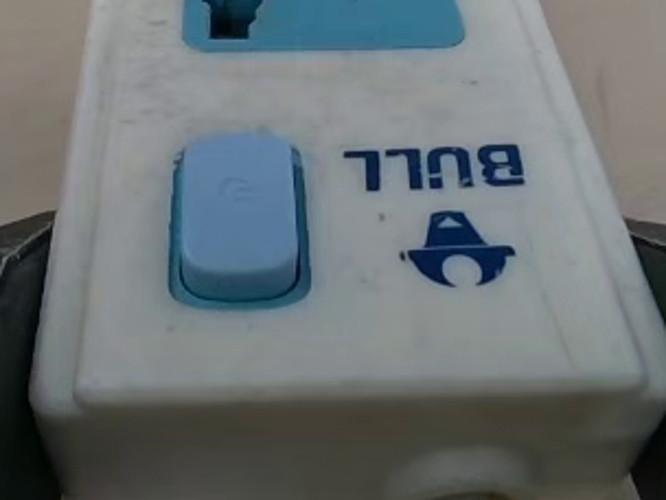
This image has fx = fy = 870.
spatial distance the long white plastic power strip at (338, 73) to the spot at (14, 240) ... 3.8 cm
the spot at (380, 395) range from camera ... 7.1 cm
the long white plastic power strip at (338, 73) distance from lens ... 9.2 cm
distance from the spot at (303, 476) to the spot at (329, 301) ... 1.7 cm
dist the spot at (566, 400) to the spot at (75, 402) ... 3.9 cm
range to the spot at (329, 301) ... 7.5 cm
